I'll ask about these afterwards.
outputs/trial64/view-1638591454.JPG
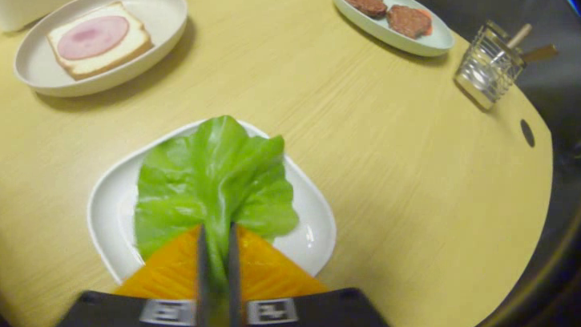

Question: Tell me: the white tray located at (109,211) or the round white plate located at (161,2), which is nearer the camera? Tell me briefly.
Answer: Going with the white tray.

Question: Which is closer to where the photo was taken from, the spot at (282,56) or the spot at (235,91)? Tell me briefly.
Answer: The spot at (235,91), I think.

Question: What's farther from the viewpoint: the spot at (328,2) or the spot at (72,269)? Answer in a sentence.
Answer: The spot at (328,2) is more distant.

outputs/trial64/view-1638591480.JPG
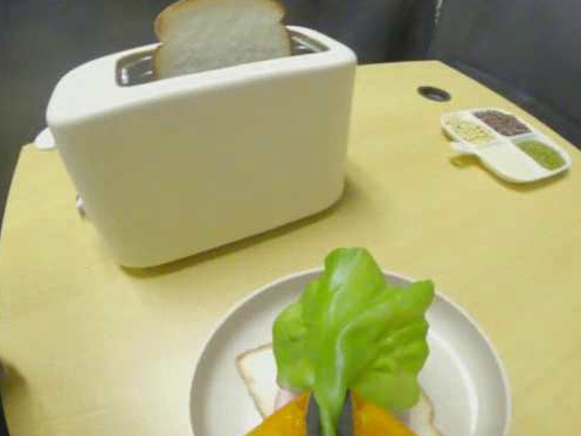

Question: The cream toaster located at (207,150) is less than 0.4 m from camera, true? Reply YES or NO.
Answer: YES.

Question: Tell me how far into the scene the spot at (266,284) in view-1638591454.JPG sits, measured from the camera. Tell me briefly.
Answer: 0.093 m from the camera.

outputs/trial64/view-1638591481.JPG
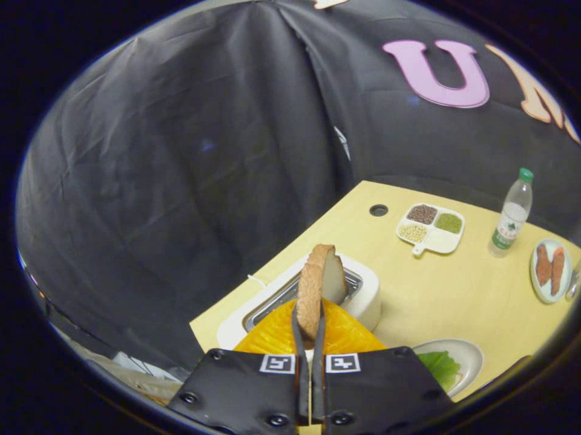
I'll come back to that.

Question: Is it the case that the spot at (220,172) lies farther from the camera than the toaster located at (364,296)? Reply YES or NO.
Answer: YES.

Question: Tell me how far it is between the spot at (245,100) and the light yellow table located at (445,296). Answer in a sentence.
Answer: The distance is about 0.797 m.

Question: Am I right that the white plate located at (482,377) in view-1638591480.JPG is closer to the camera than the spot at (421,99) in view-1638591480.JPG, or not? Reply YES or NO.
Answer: YES.

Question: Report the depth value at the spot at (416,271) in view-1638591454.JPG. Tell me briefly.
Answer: 0.187 m or so.

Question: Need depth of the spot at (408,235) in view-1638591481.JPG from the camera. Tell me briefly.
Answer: About 0.382 m.

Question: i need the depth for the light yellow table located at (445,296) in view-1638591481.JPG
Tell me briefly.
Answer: Roughly 0.249 m.

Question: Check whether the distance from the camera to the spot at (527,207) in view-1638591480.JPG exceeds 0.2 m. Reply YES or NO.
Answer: YES.

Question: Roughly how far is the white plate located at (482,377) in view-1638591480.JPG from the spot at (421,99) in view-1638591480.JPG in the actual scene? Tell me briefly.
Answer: Straight line: 0.475 m.

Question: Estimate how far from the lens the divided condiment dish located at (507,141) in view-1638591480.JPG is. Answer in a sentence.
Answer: The depth is 0.420 m.

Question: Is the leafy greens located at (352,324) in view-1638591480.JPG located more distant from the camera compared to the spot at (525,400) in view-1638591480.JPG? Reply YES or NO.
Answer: NO.

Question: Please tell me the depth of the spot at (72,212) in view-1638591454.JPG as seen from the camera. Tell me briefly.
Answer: Roughly 0.140 m.

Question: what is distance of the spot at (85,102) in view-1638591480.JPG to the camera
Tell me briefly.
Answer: 0.189 m.

